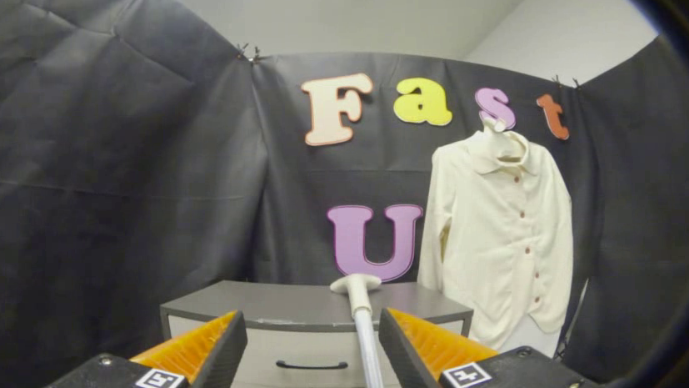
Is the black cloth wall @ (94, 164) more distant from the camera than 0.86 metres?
no

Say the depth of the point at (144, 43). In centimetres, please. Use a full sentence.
The depth of the point at (144, 43) is 41.9 centimetres.

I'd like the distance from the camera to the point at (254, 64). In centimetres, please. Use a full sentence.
The point at (254, 64) is at a depth of 100.0 centimetres.

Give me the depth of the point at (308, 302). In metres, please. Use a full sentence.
Measured from the camera, the point at (308, 302) is 0.474 metres away.

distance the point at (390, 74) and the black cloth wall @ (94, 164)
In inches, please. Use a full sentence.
From the point at (390, 74) to the black cloth wall @ (94, 164) it is 42.1 inches.

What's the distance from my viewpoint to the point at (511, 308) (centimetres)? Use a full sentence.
The point at (511, 308) is at a depth of 48.3 centimetres.

